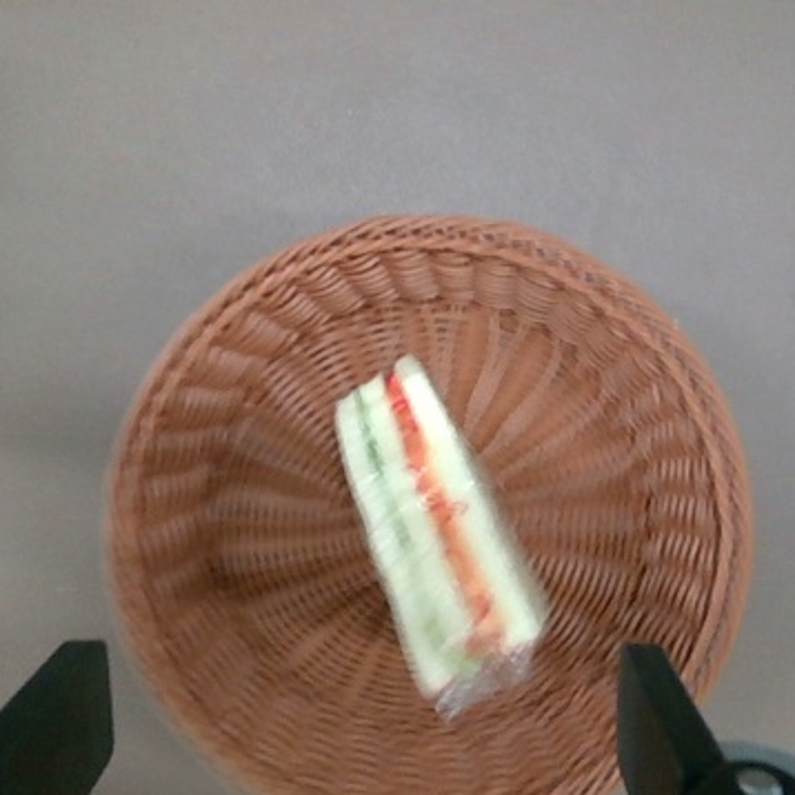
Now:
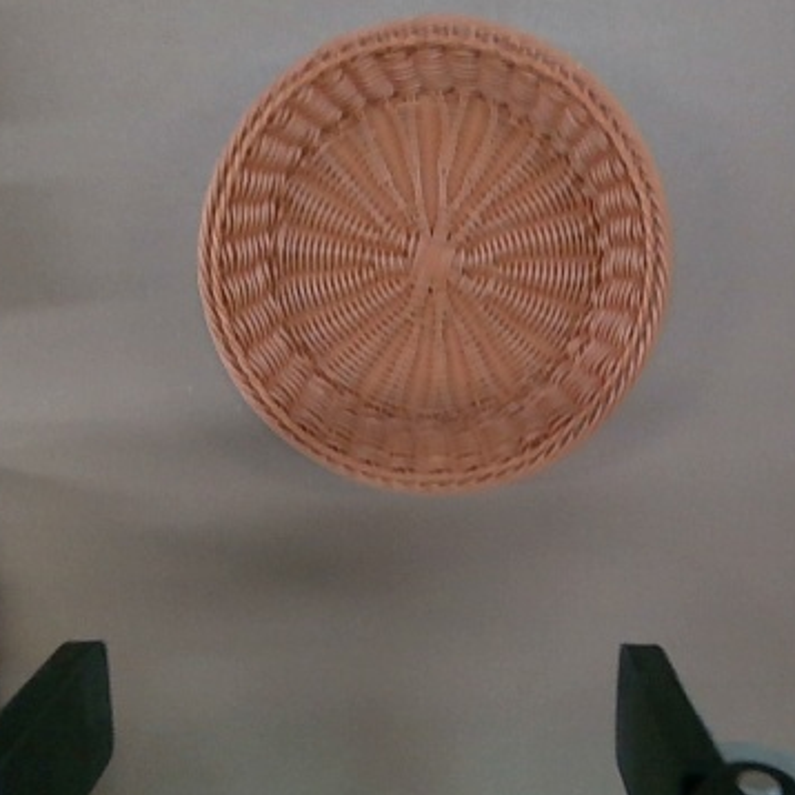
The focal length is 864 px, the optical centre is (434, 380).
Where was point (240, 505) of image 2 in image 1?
hidden
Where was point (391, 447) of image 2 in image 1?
[307, 750]
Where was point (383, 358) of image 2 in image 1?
[329, 622]
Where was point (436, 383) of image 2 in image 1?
[390, 671]
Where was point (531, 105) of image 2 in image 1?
[608, 362]
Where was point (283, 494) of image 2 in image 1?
[148, 755]
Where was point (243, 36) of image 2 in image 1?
[266, 170]
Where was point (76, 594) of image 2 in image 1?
out of view
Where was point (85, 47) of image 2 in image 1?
[62, 127]
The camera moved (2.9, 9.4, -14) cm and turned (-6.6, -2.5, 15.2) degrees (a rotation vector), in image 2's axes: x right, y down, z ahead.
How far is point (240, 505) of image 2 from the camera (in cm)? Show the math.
In image 1: hidden, so can't triangulate
Depth ≈ 62.4 cm
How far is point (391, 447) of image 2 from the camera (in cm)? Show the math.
In image 1: (307, 750)
Lens distortion: small
Without the rotation = (307, 750) rotated by (6.6, 2.5, -15.2) degrees = (433, 652)
Disparity in y = 652 − 447 = 205 px
Pixels from centre = 652 − 380 = 272 px
Depth = (focal length × move down − pixels from centre × move ahead) / disparity = (864 × 9.4 − 272 × (-14)) / 205 = (8121.6 − (-3808)) / 205 = 11929.6 / 205 = 58.2 cm
